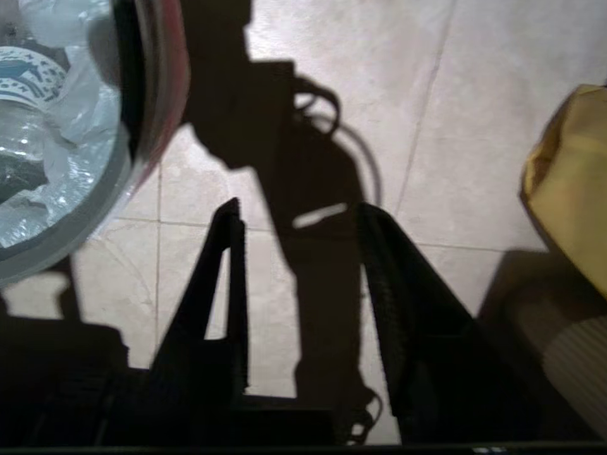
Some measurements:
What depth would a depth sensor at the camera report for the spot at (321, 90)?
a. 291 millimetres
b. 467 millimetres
b
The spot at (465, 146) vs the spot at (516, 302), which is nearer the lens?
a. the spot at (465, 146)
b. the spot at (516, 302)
a
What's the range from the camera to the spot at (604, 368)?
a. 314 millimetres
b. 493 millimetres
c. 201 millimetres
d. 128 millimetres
b
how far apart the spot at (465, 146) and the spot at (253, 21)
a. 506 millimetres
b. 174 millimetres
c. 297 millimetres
c
